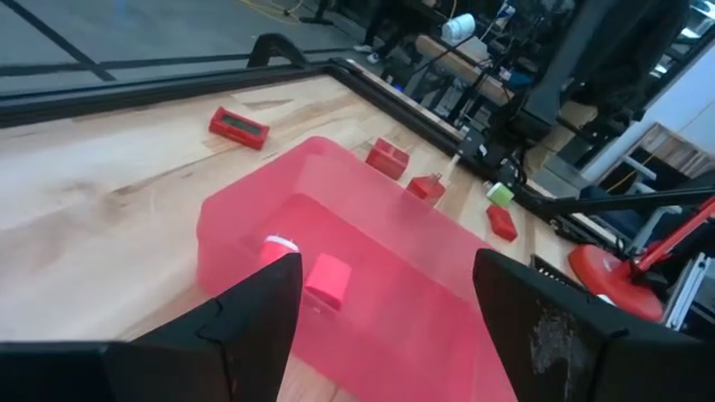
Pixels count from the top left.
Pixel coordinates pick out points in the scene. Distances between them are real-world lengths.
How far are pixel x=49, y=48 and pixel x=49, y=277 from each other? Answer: About 91.3 in.
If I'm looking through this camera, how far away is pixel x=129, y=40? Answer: Looks like 89.2 in.
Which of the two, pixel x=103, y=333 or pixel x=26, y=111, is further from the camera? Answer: Pixel x=26, y=111, I'd say.
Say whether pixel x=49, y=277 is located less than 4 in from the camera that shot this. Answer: No.
